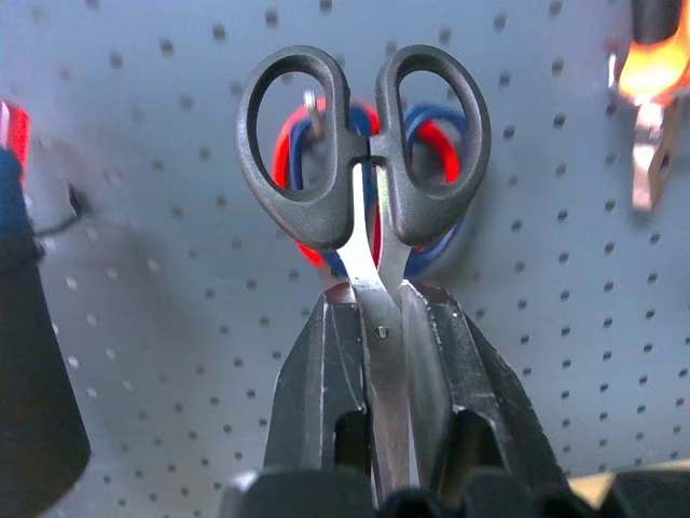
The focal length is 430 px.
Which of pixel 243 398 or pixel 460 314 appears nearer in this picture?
pixel 460 314

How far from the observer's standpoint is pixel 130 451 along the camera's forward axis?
0.984ft

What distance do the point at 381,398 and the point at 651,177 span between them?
193 mm

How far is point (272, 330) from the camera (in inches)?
9.82

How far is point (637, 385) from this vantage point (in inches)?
10.63

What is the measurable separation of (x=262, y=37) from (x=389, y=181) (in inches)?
5.16

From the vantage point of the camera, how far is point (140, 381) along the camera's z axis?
271mm

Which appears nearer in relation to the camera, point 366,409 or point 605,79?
point 366,409

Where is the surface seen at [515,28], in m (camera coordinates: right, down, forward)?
(0.076, -0.104, 0.187)

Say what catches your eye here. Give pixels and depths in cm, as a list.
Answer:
- metal hook (314, 108): 19.4 cm
- black-handled scissors (363, 163): 10.0 cm

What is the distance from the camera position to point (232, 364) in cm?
26.2

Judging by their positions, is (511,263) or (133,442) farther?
(133,442)

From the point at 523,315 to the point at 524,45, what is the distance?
14.4 centimetres

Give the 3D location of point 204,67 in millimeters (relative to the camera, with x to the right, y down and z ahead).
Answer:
(-65, -89, 194)

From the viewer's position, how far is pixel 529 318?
0.249m

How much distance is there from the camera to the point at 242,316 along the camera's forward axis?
0.807ft

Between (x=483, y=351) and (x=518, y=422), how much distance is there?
0.014 meters

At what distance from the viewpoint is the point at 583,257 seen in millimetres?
233
